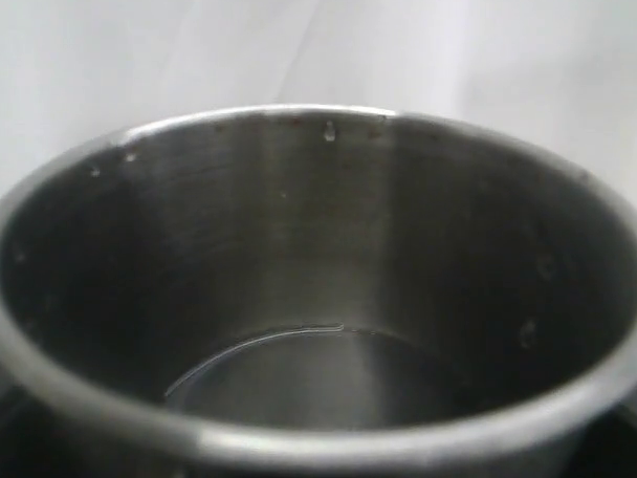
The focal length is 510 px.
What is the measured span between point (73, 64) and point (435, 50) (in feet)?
0.480

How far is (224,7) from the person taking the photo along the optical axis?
17.9cm

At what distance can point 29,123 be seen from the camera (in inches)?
6.61

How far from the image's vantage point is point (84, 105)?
17.4 cm

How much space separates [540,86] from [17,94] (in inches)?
9.29

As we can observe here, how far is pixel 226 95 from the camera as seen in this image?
7.67 inches

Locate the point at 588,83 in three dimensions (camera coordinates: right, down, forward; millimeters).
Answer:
(146, -84, 279)

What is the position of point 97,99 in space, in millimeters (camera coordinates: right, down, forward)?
(-75, -48, 175)

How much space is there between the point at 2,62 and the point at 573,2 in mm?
247

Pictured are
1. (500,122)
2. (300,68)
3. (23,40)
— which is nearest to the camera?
(23,40)

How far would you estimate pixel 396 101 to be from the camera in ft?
0.749

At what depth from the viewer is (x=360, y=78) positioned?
215 millimetres

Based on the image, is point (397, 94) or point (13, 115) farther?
point (397, 94)

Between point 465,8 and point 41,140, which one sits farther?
point 465,8

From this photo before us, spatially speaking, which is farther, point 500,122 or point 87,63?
point 500,122

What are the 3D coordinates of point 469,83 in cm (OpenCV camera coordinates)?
(7.2, -7.4, 24.4)

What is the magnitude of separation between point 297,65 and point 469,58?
0.088 metres

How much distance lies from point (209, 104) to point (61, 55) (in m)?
0.051

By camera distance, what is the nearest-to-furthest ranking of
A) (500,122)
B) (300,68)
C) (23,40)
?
1. (23,40)
2. (300,68)
3. (500,122)

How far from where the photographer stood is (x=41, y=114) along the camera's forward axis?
0.553ft

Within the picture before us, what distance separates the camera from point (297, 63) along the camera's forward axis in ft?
0.655

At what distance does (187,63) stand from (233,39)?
1.9 centimetres

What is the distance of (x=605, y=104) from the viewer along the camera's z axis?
11.53 inches
